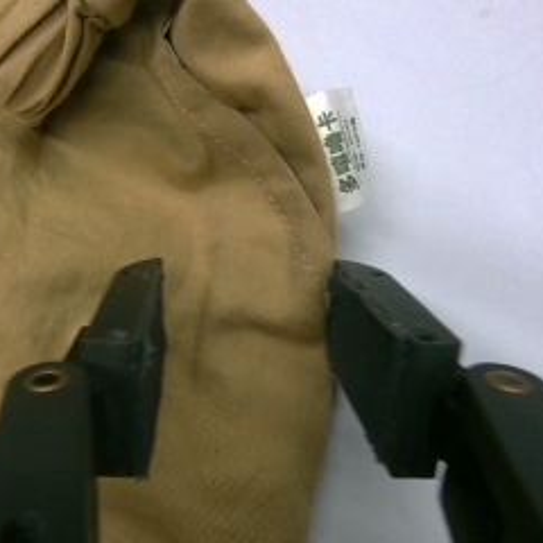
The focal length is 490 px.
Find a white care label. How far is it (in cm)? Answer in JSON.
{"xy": [331, 105], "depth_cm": 11.5}
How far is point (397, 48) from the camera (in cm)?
15.0
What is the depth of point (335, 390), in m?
0.10
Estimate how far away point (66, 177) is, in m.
0.12
